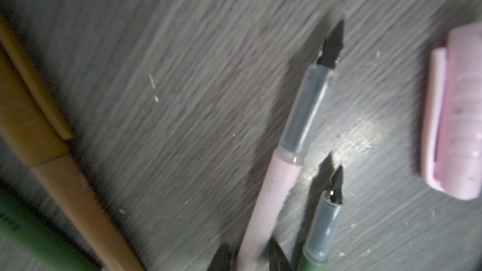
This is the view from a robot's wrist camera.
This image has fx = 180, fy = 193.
Q: So that the arms' paths don't cross, which object should the left-hand arm in the image handle, the orange pen at <66, 180> or the uncapped green pen at <316, 251>?
A: The orange pen.
Q: Someone behind the camera is looking at the pale pink pen at <274, 189>. Which way should they turn their head to see the orange pen at <66, 180>, left or right?
A: Left.
Q: With pixel rows counted downward from the top edge, which has the larger row number, the orange pen at <66, 180> or the uncapped green pen at <316, 251>?
A: The uncapped green pen.
Q: As a diptych made by cutting this image in two, which panel omits the uncapped green pen at <316, 251>, right or left?
A: Left.
